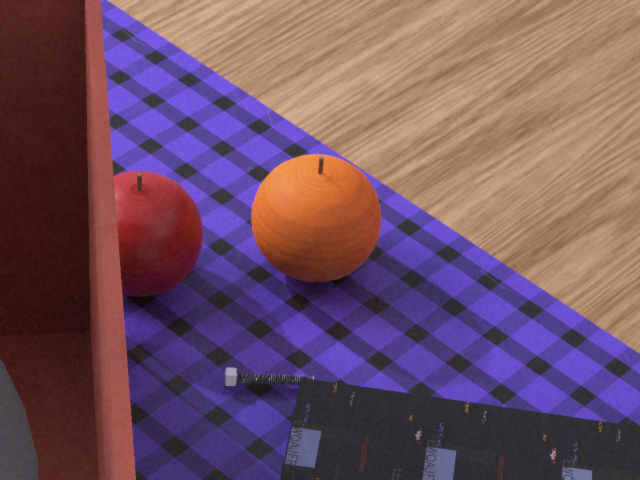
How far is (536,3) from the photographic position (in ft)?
8.557

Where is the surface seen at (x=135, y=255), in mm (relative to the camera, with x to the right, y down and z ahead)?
(-93, 8, 1030)

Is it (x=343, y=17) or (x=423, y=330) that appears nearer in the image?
(x=423, y=330)

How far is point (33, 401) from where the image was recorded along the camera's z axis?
39.66 inches

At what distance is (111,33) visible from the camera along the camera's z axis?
1234 millimetres

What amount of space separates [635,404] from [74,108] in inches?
12.63

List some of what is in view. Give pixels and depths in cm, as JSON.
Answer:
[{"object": "bolt", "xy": [259, 379], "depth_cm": 102.3}]

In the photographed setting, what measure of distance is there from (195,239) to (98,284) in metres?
0.206

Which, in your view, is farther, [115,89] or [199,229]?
[115,89]

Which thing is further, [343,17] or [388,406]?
[343,17]

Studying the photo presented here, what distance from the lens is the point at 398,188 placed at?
7.638ft

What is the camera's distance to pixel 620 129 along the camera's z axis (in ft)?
7.978

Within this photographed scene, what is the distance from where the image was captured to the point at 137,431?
1001 millimetres

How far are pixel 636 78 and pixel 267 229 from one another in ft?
4.992

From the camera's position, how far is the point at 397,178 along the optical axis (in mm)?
2341

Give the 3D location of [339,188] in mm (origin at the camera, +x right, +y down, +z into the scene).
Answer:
(10, -26, 1050)

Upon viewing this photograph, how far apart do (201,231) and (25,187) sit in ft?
0.379

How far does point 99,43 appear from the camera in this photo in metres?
0.867
